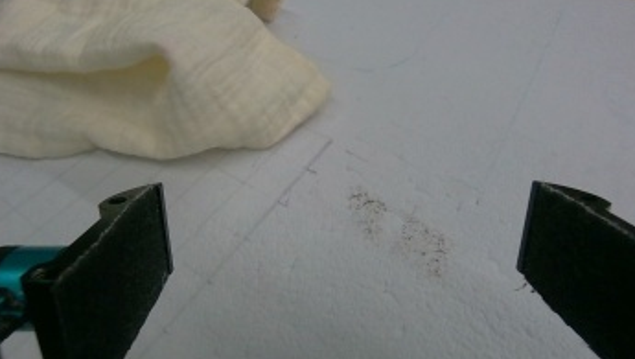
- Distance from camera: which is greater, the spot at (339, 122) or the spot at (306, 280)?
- The spot at (339, 122)
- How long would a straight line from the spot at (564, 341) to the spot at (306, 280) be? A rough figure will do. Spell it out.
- Ten centimetres
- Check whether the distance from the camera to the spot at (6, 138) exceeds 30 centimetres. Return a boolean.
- False
